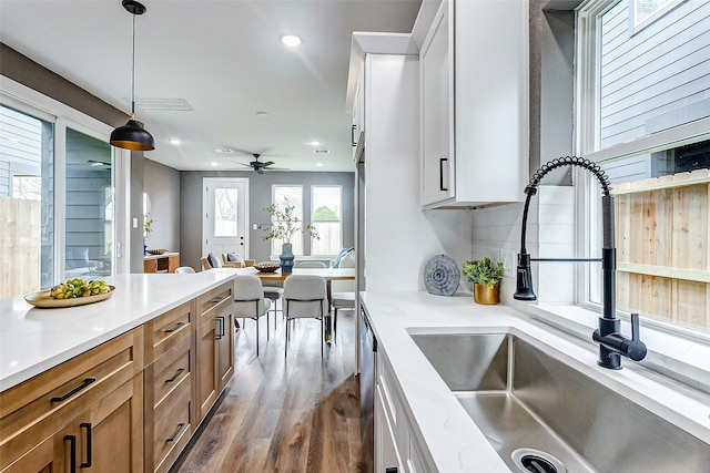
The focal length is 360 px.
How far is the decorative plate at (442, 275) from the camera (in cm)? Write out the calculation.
Edge pixels: (442, 253), (442, 296)
True size ≈ 21.5 cm
Size in the image = 296 − 253 = 43 px
Depth = focal length × true size ÷ size in the image = 360 × 21.5 ÷ 43 = 180.0 cm
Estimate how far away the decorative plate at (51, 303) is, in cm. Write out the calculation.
Edge pixels: (25, 300), (113, 293)
True size ≈ 37.2 cm
Size in the image = √((113 − 25)² + (300 − 293)²) = 88 px
Depth = focal length × true size ÷ size in the image = 360 × 37.2 ÷ 88 = 152.2 cm
